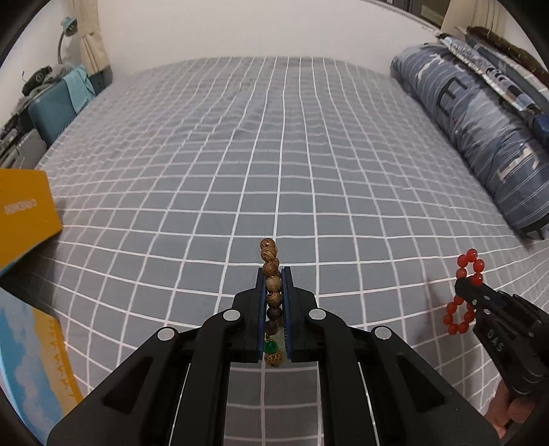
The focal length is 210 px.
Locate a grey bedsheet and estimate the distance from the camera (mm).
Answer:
(275,154), 356 mm

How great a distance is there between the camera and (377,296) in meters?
0.203

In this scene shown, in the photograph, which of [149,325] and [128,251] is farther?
[128,251]

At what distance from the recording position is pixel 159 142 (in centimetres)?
38.5

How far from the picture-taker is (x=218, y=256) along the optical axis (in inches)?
9.04

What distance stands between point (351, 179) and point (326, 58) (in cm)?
75.0

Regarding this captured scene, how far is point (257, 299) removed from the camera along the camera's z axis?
87 millimetres

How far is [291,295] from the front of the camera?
0.090 metres

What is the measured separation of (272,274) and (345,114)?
0.539m

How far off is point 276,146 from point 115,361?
1.345ft

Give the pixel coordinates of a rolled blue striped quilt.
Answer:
(480, 120)

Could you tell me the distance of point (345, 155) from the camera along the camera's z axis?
1.226ft

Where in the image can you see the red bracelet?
(462, 271)

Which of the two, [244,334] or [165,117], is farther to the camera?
[165,117]

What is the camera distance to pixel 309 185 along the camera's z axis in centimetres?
31.2

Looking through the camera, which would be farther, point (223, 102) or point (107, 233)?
point (223, 102)

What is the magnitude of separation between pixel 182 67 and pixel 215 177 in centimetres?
72.9

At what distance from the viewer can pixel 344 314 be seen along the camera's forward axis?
0.192 m

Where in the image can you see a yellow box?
(24,213)

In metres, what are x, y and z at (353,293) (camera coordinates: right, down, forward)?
(0.086, 0.073, 0.206)

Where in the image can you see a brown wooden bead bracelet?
[270, 256]

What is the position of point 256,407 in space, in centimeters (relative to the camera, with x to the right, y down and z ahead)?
(-1.5, 15.8, 13.3)
